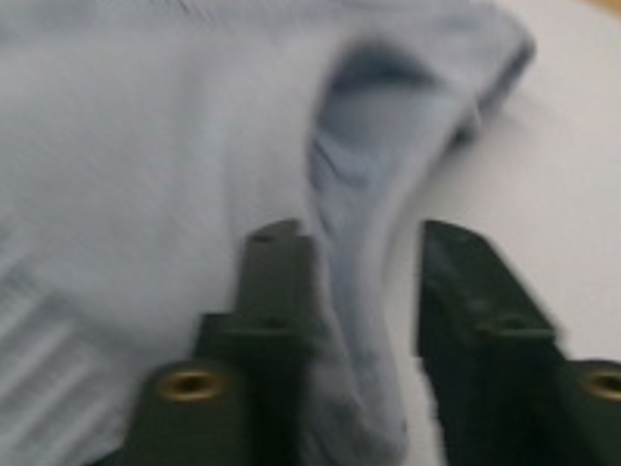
<question>Distance from camera to pixel [212, 278]: does it exceed 5.2 cm? (yes/no)</question>
<answer>Yes.</answer>
<question>I need to know which is nearer the camera, pixel [600, 445] or pixel [284, 23].</question>
<answer>pixel [600, 445]</answer>
<question>Between pixel [610, 268] and pixel [461, 346], what's closest to the camera?</question>
<answer>pixel [461, 346]</answer>
<question>Give the depth of pixel [529, 380] relative to the camera. Give it in centimeters. No need to be exact. Just the number.</question>
<answer>7</answer>
<question>Between pixel [212, 278] and pixel [529, 380], what's the distance, in centimeters? No need to be exact. Just the number.</question>
<answer>5</answer>
<question>If I drew a straight line from pixel [222, 433] to pixel [284, 23], how long would it be, in centimeters? No need to be exact. Just the number.</question>
<answer>15</answer>
